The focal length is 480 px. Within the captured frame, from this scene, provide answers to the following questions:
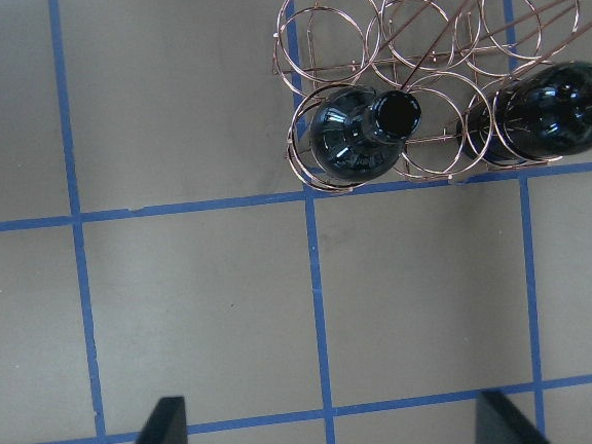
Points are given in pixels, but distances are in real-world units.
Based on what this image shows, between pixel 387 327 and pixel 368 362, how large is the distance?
0.145 ft

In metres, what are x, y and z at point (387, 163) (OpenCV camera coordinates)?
(0.067, -0.042, 0.345)

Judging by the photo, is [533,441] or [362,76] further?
[362,76]

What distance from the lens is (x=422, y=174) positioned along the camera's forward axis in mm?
519

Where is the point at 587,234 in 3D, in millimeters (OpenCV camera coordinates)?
(326, 14, 530)

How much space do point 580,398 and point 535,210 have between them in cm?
22.2

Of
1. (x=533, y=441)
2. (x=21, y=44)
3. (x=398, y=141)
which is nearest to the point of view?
(x=533, y=441)

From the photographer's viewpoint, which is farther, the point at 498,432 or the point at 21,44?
the point at 21,44

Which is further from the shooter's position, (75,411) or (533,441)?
(75,411)

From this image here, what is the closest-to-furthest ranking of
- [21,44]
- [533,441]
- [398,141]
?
[533,441] < [398,141] < [21,44]

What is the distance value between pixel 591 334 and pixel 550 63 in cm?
30.7

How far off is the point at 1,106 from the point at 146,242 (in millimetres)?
202

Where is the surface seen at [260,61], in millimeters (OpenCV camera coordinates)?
(-37, -170, 502)

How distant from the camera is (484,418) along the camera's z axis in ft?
0.452

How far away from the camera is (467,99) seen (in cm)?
51.5

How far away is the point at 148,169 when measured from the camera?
49.8 cm

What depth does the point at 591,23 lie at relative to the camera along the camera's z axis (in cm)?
52.0

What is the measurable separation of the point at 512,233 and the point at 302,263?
0.770 ft

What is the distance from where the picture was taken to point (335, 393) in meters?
0.520

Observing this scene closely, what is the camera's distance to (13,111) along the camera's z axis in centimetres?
48.8

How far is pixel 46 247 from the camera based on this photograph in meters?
0.495

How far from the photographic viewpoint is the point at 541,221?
0.526 meters

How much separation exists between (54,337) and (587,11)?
67.7cm
